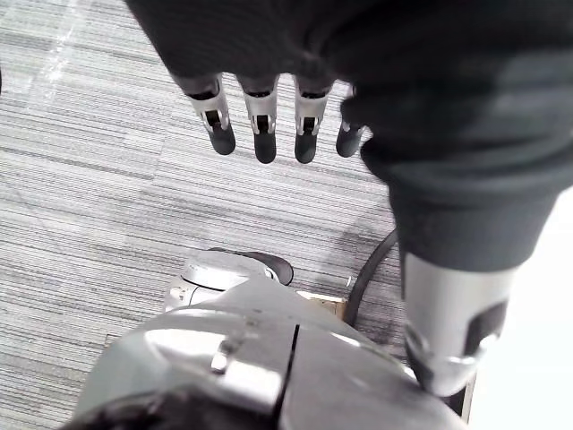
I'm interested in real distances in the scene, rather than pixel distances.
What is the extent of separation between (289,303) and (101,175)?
689mm

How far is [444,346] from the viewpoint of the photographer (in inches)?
3.00

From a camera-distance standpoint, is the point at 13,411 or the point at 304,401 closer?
the point at 304,401

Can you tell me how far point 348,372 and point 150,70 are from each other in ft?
2.760

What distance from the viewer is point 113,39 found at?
0.701 m

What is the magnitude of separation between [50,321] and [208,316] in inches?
28.28

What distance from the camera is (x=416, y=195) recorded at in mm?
62

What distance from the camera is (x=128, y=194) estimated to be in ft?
2.088

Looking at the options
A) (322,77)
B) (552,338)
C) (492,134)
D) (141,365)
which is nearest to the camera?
(492,134)

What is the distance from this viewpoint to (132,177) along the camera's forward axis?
2.111ft

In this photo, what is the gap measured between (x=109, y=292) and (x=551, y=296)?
745mm

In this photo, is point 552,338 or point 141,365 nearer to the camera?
point 141,365

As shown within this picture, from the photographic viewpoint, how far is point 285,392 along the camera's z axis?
7.2 centimetres

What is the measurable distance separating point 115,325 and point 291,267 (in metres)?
0.406

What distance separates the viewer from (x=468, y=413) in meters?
0.270

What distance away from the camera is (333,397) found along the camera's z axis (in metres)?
0.073

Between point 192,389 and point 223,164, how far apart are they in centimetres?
63.3

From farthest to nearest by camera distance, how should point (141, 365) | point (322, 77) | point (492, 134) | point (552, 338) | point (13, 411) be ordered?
point (13, 411) > point (552, 338) > point (322, 77) > point (141, 365) > point (492, 134)

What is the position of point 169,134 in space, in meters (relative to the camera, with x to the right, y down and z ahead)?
(-0.308, -0.216, 0.666)

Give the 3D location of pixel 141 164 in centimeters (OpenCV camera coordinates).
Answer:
(-36.7, -14.0, 65.0)

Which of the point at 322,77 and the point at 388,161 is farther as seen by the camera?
the point at 322,77

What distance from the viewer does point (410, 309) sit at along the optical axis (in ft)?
0.259

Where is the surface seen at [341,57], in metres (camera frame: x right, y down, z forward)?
(0.011, -0.037, 0.061)
